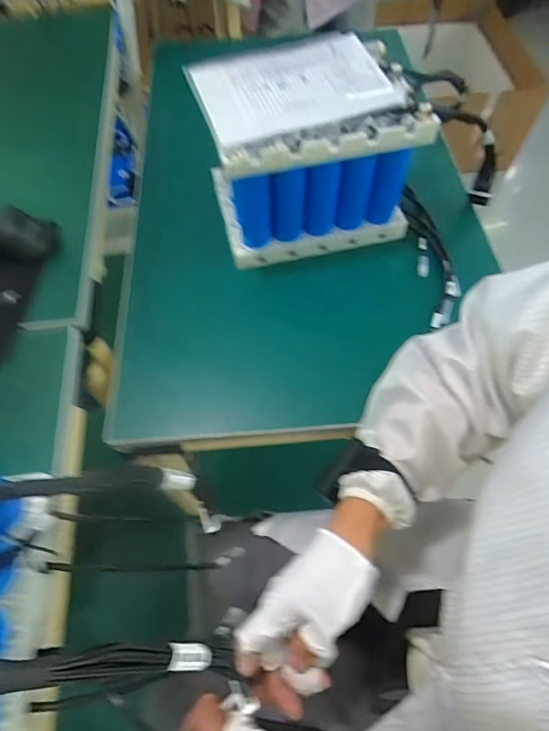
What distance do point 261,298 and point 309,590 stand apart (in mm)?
356

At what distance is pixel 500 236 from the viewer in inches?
71.69

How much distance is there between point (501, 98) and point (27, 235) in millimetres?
1479

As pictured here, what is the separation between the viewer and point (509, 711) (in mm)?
281

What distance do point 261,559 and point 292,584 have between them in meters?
0.28

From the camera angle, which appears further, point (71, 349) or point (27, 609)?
point (71, 349)

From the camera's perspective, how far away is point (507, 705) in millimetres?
283

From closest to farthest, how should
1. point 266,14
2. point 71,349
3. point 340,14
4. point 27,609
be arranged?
1. point 27,609
2. point 71,349
3. point 266,14
4. point 340,14

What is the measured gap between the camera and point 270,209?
0.50 m

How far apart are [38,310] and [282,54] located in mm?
407

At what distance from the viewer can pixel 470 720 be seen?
1.027ft

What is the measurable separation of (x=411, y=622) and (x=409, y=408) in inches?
8.21

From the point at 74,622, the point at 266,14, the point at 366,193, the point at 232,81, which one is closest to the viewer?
the point at 232,81

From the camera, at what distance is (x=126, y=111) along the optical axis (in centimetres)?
84.5

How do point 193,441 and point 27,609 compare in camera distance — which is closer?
point 27,609

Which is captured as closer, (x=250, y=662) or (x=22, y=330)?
(x=250, y=662)

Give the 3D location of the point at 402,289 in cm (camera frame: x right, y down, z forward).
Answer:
(16.7, -10.0, 55.9)

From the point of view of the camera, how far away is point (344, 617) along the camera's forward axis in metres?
0.33

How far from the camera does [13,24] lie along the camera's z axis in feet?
2.89

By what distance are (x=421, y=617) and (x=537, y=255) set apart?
6.422 feet

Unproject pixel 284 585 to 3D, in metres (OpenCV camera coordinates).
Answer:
(0.008, 0.175, 0.340)

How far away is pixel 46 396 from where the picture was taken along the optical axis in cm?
41.6

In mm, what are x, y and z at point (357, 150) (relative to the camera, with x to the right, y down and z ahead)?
(88, -228, 454)
